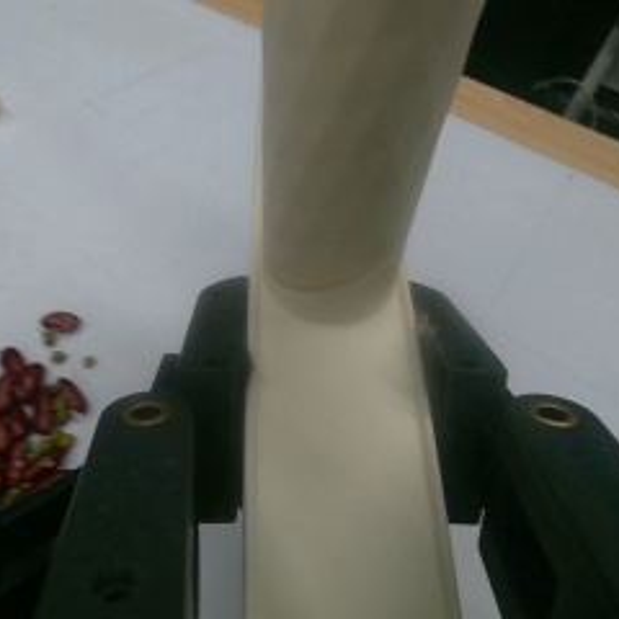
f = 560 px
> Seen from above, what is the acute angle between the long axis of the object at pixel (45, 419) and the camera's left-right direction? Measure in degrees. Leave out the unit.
73
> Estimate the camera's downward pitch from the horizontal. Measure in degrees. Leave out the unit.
49
